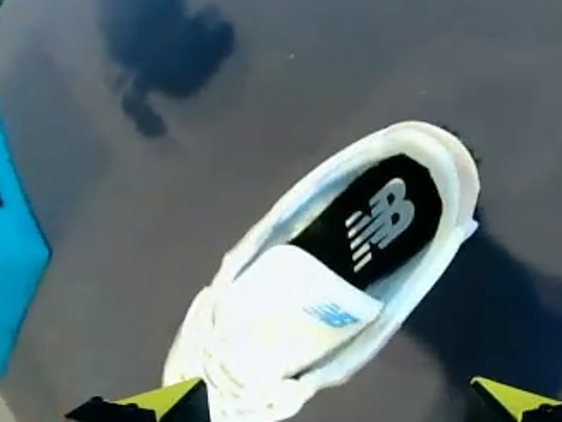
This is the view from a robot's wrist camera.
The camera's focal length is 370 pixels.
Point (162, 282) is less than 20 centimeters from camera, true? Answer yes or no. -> No.
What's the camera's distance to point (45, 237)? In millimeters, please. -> 377 millimeters.
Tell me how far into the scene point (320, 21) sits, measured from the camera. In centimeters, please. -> 28.7 centimeters.
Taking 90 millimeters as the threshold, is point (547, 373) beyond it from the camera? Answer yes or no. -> Yes.
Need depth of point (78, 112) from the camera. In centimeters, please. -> 37.3 centimeters.
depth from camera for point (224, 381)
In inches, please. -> 7.5 inches.
